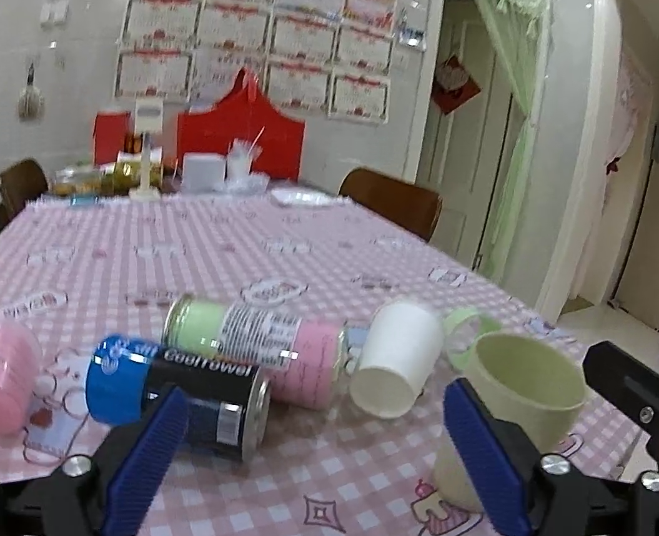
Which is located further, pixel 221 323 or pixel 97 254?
pixel 97 254

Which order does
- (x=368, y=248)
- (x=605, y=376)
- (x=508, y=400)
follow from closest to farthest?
1. (x=605, y=376)
2. (x=508, y=400)
3. (x=368, y=248)

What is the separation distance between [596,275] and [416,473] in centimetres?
333.4

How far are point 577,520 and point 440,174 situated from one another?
257.8cm

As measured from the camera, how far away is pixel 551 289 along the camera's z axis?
6.765ft

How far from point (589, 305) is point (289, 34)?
3004mm

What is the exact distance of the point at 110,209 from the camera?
2.314 feet

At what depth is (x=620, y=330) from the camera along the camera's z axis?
2.343 meters

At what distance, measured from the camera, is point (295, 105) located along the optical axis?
138.8 centimetres

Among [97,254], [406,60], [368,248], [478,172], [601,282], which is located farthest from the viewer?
[601,282]

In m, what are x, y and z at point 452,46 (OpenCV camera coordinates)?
(0.818, -1.456, 2.145)

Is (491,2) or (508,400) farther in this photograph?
(491,2)

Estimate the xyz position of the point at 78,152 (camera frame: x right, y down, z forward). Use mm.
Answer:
(-861, -412, 1087)

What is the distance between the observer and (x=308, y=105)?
1.406m

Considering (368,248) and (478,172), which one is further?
(478,172)

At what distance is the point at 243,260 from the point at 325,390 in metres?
0.338

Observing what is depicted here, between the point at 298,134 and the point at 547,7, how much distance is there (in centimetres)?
188.6

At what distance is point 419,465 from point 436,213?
811mm

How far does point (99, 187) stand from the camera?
818 mm

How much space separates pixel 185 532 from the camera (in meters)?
0.168

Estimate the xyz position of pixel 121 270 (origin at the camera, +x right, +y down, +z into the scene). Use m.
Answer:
(-0.275, 0.002, 0.460)

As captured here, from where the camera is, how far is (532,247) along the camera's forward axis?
7.065ft

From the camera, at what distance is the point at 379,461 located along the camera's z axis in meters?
0.247
